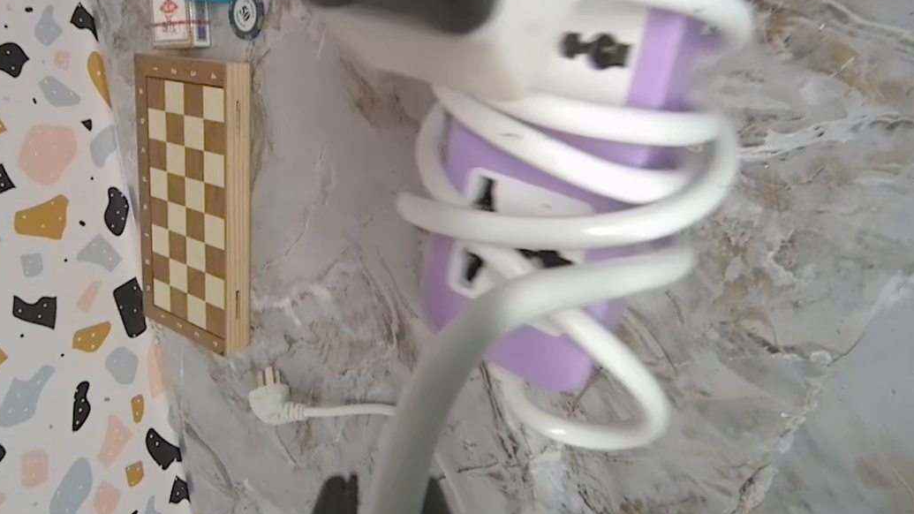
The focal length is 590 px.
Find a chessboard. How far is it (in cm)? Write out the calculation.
Pixel: (193, 94)
Edge pixels: (192, 60), (194, 341)
Apparent span = sqrt((194 - 192)**2 + (341 - 60)**2) = 281 px
Physical span ~ 23.5 cm
Distance from the camera = focal length * physical span / apparent span = 590 * 23.5 / 281 = 49.3 cm
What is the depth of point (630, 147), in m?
0.132
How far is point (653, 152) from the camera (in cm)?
13.3
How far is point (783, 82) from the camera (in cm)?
29.2
